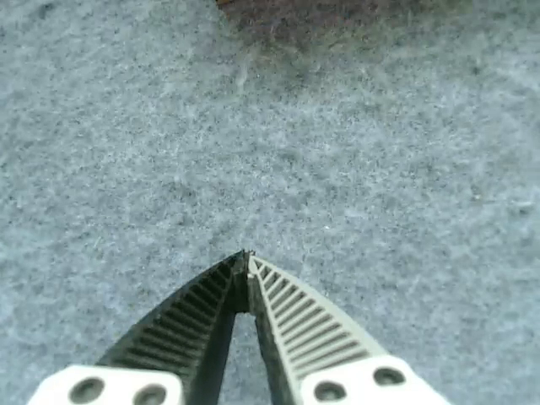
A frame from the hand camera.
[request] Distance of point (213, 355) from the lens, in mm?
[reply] I'd say 92 millimeters.
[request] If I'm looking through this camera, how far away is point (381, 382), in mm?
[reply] Its depth is about 76 millimeters.
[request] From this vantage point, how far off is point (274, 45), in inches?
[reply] Looks like 5.8 inches.
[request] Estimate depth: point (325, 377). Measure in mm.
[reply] It's roughly 74 millimeters from the lens.
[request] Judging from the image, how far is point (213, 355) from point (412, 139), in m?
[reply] About 0.100 meters.
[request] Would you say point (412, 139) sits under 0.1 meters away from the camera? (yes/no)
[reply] No
